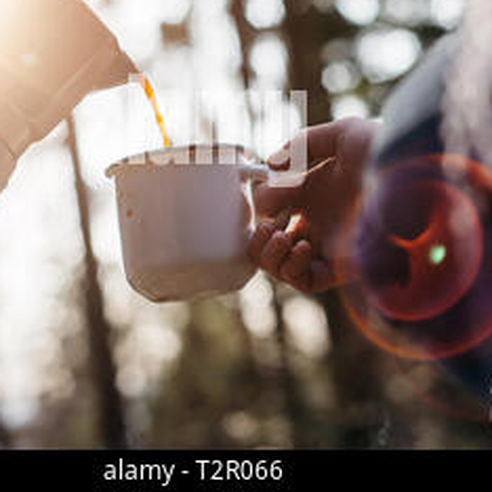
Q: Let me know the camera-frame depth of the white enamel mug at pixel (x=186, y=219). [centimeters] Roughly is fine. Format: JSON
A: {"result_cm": 63}
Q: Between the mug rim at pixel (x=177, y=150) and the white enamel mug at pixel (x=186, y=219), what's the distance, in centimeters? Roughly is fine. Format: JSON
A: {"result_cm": 4}
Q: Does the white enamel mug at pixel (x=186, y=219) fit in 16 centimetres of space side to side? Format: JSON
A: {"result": true}
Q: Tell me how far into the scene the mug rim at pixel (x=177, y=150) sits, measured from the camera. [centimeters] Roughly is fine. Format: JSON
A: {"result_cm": 63}
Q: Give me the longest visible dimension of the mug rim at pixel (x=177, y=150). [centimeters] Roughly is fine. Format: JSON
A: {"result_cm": 8}
